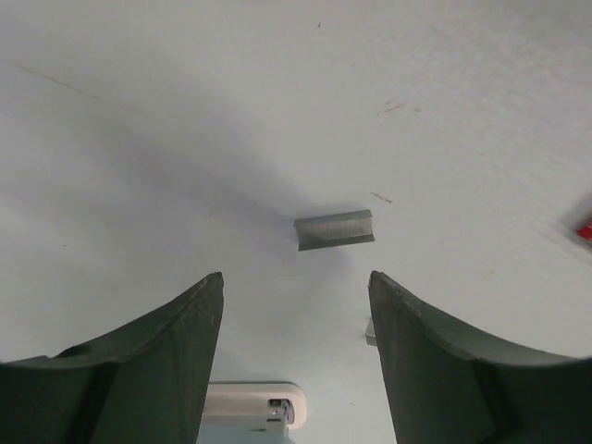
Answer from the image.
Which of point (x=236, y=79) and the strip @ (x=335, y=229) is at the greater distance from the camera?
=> the strip @ (x=335, y=229)
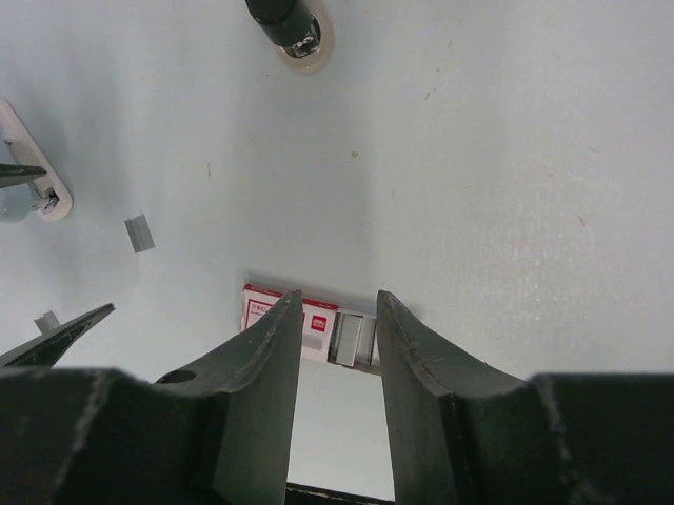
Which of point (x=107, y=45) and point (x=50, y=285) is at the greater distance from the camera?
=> point (x=50, y=285)
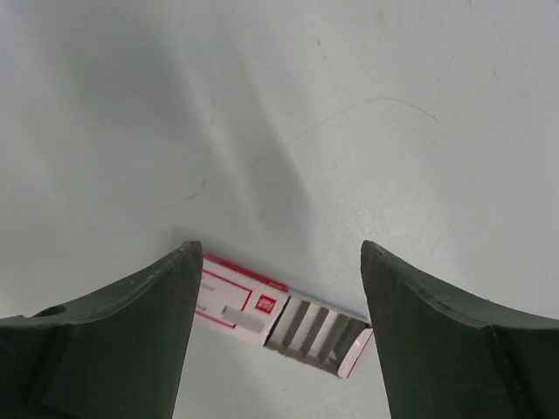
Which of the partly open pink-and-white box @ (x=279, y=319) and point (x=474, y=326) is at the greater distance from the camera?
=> the partly open pink-and-white box @ (x=279, y=319)
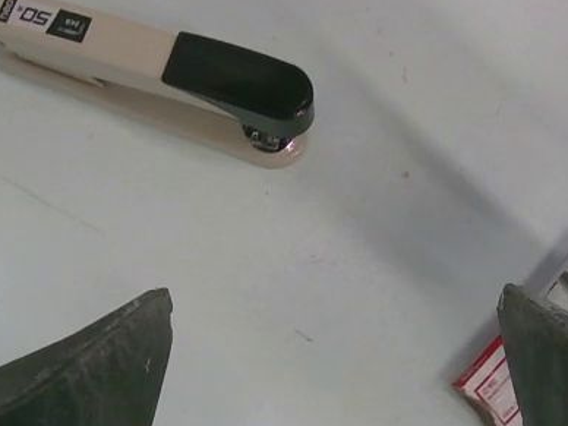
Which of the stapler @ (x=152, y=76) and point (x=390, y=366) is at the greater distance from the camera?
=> point (x=390, y=366)
